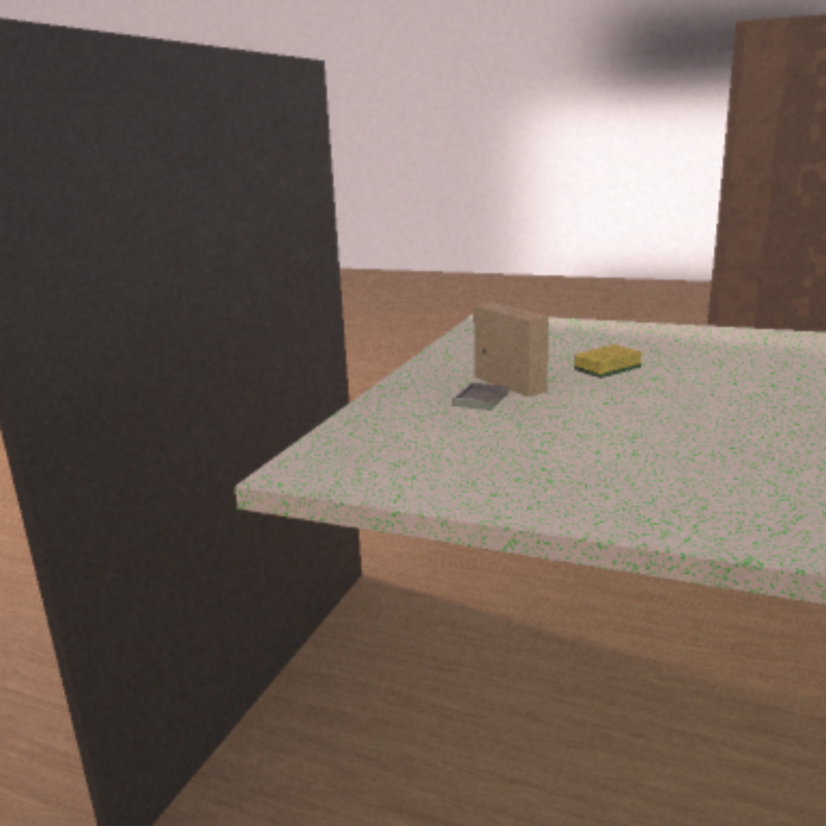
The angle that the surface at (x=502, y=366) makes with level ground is 90 degrees.
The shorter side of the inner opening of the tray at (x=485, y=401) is 2 inches.
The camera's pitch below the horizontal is 20 degrees.
